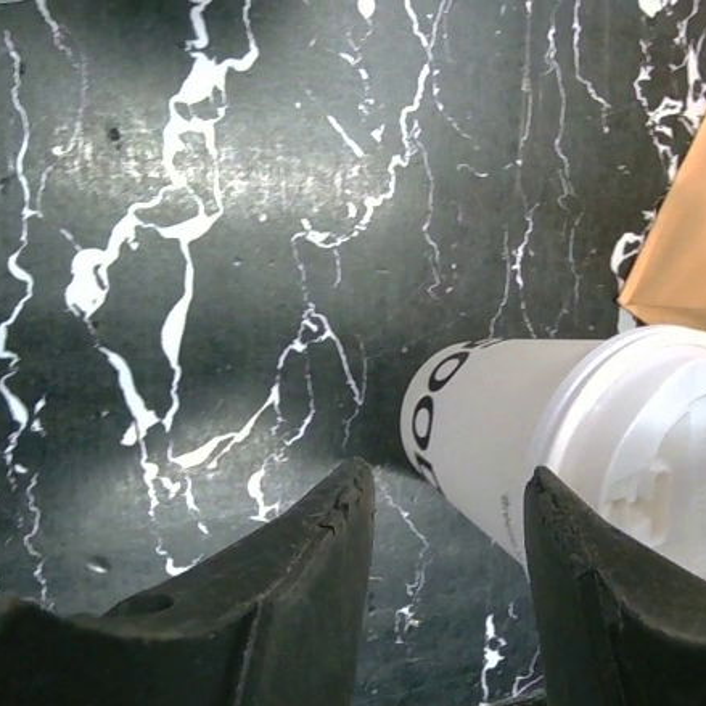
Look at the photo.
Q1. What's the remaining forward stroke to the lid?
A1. 0.019 m

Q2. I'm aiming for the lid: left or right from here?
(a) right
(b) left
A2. a

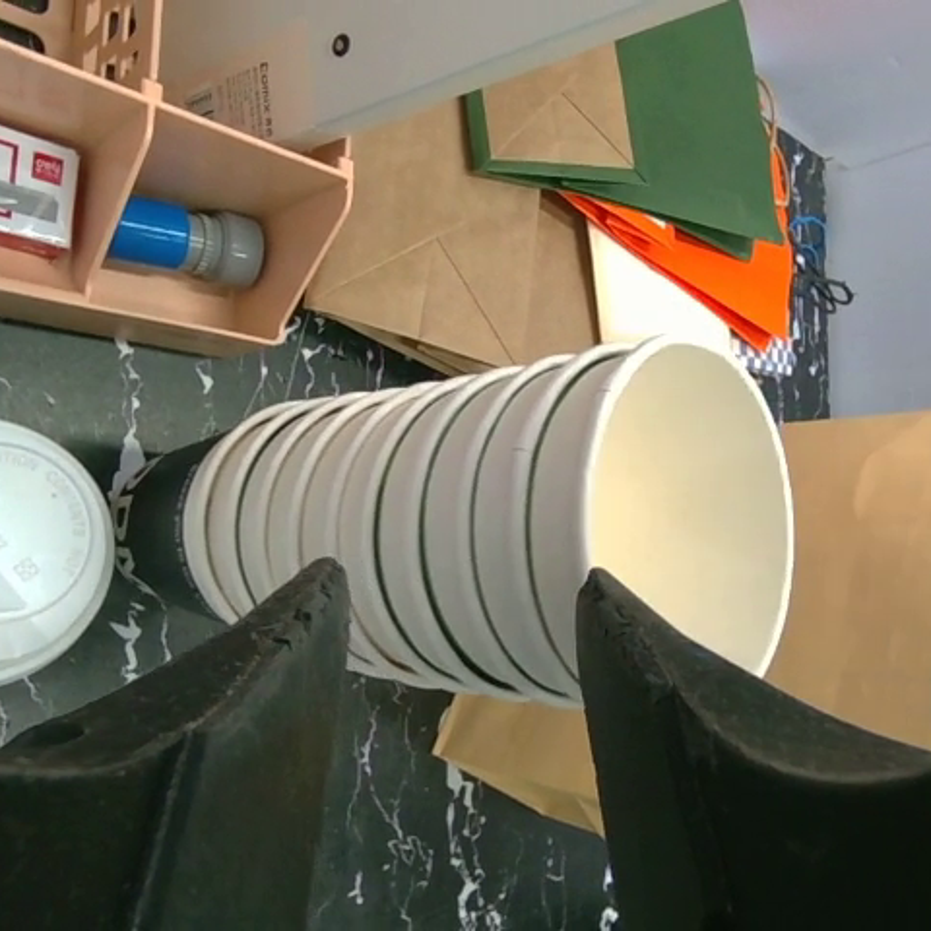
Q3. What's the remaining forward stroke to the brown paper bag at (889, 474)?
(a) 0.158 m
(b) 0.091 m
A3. a

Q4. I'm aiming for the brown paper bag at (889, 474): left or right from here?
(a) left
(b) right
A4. b

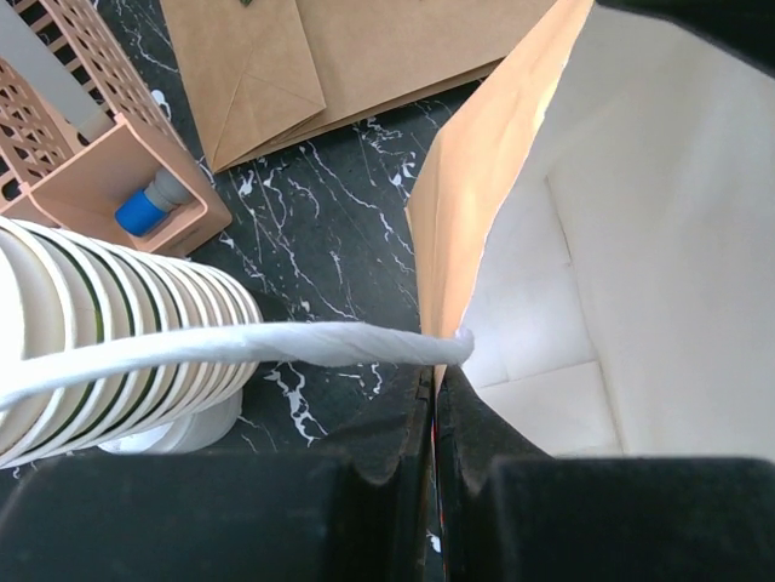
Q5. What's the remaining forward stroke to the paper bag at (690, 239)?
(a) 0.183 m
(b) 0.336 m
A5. a

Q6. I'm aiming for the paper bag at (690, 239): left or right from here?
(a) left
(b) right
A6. b

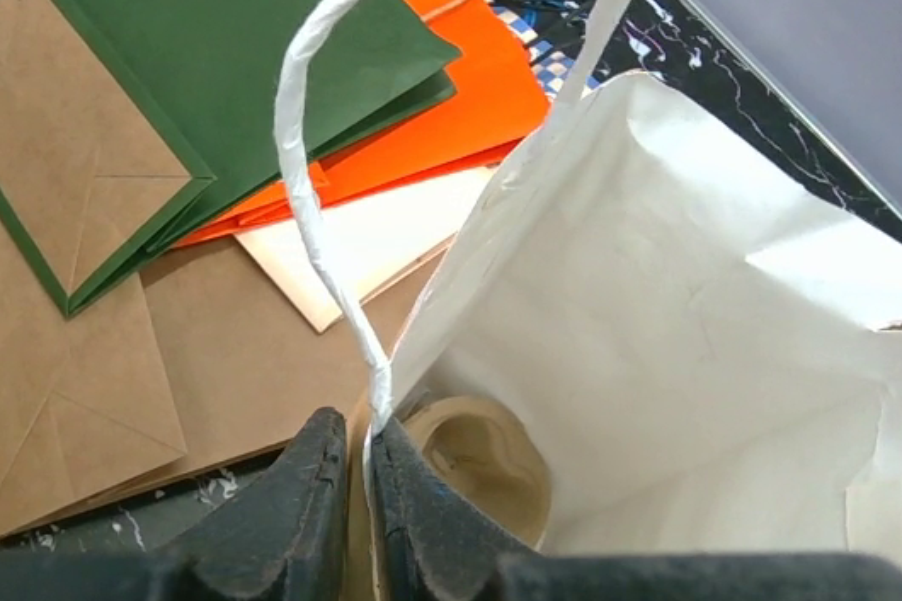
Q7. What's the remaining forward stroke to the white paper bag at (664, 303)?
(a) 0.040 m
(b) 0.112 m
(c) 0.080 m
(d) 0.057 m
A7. c

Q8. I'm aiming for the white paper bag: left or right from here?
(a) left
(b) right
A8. b

